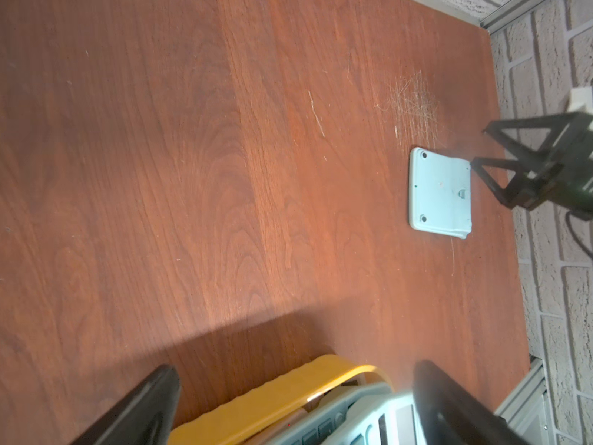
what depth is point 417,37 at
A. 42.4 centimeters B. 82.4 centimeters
A. 42.4 centimeters
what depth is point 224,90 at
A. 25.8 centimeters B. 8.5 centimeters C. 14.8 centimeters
A. 25.8 centimeters
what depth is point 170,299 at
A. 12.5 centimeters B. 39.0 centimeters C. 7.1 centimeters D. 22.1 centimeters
D. 22.1 centimeters
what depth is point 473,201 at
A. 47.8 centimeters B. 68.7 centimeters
A. 47.8 centimeters
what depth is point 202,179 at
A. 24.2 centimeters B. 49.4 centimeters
A. 24.2 centimeters
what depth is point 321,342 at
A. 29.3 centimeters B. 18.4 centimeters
A. 29.3 centimeters
